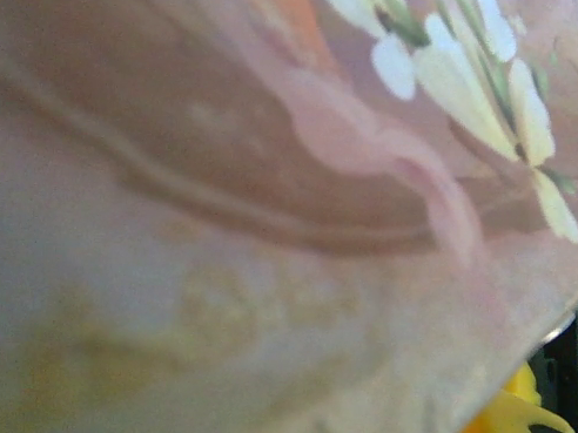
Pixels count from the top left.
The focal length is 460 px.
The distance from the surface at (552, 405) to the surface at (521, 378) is 26mm.
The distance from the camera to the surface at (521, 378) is 129mm.
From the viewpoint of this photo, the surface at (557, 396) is 144mm away.
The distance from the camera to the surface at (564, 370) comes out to 146mm.
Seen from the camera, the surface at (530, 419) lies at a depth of 63mm.
